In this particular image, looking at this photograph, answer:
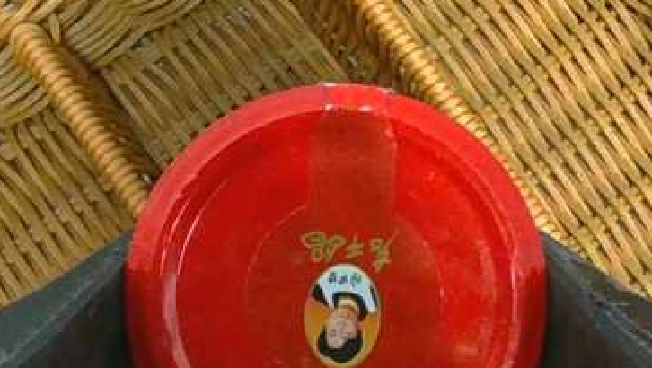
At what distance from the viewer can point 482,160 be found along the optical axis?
0.394 feet

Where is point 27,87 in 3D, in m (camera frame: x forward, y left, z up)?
(0.260, 0.099, 0.033)

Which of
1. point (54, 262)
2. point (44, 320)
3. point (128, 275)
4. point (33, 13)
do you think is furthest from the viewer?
point (54, 262)

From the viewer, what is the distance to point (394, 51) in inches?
8.80

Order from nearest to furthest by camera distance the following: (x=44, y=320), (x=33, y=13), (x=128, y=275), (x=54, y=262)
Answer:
(x=44, y=320) < (x=128, y=275) < (x=33, y=13) < (x=54, y=262)

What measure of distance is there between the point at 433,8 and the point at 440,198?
0.18 m

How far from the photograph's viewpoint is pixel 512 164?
0.27m

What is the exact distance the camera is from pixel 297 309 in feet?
0.39

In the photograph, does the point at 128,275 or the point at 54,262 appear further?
the point at 54,262

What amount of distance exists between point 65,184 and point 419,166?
18.4cm

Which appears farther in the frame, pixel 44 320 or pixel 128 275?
pixel 128 275

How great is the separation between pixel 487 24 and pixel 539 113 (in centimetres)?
3.8

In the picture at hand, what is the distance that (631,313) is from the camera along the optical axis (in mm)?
100

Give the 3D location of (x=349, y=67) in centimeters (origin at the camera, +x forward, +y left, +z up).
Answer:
(27.3, -0.8, 4.1)

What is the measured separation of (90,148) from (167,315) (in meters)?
0.11

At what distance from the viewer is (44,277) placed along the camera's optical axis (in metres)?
0.27

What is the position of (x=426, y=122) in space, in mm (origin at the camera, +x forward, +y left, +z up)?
(120, -16, 10)

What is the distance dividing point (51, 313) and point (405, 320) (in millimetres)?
50

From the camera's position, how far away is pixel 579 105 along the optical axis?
0.27 metres

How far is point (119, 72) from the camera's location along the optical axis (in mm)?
277

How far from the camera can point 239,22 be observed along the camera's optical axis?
0.928ft

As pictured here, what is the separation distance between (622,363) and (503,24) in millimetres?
205
